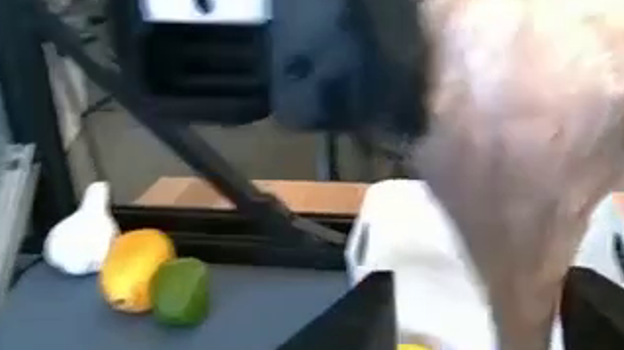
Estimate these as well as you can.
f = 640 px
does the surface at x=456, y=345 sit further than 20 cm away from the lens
yes
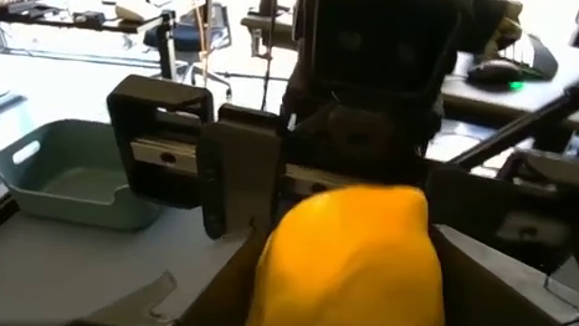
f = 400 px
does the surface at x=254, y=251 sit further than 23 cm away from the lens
no
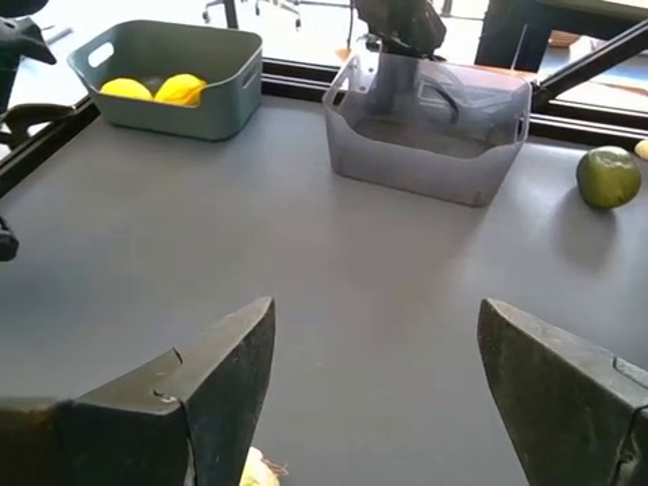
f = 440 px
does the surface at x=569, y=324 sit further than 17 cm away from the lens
yes
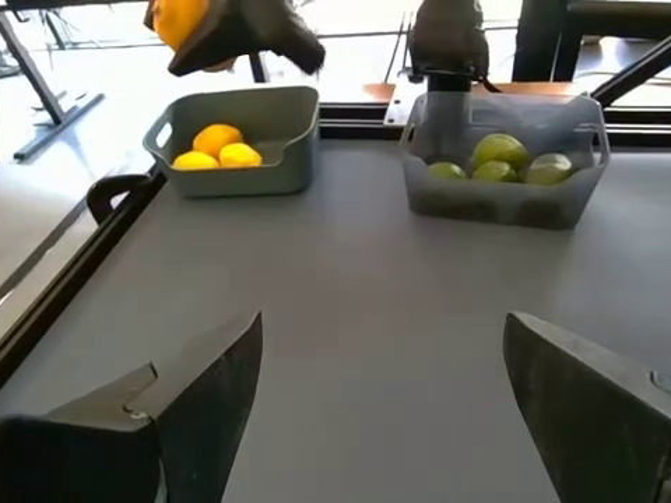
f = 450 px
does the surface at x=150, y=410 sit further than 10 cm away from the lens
no
